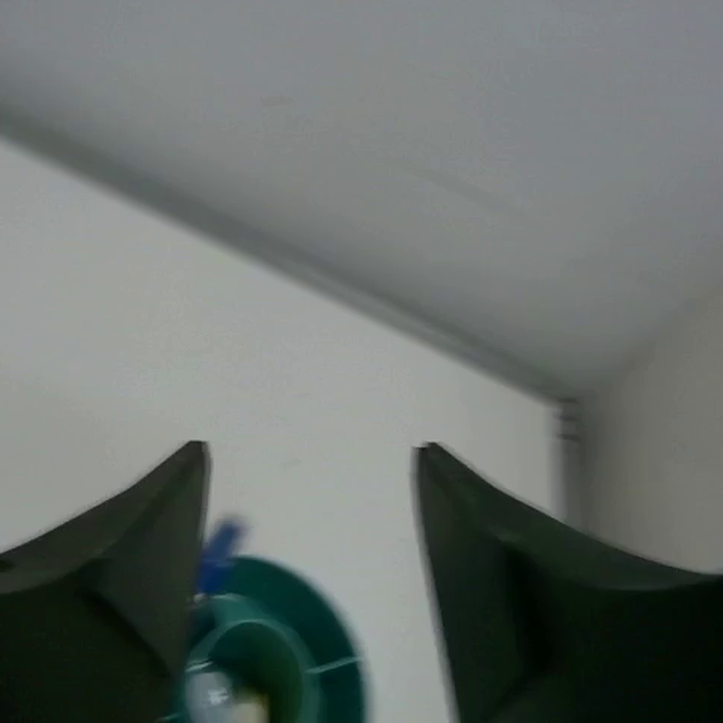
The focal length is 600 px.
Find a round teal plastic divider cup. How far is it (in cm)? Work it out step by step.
Location: (274, 639)
Edge pixels: (210, 607), (362, 691)
Apparent size = sqrt((362 - 210)**2 + (691 - 607)**2) = 174 px
Physical size ~ 9.6 cm
Depth = focal length * physical size / apparent size = 600 * 9.6 / 174 = 33.1 cm
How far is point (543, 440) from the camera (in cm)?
64.5
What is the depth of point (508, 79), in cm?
52.9
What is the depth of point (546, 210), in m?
0.604
